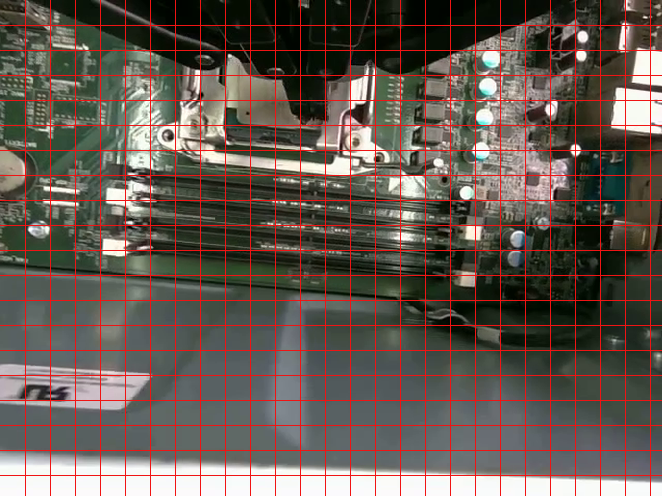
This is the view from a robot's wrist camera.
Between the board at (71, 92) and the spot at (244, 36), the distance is 12.9 cm.
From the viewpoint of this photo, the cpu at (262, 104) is 17.7 cm away.
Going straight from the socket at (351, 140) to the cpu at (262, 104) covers 4.2 cm.
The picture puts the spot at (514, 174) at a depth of 19.6 cm.
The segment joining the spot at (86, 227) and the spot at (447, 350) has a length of 16.1 cm.
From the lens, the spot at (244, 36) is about 9.3 cm away.
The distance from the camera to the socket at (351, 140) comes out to 18.3 cm.
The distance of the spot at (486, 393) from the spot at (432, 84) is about 13.6 cm.
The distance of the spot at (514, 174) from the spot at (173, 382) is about 17.6 cm.
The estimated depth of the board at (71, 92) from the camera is 17.8 cm.
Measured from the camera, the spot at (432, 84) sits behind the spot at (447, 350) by 4.8 cm.
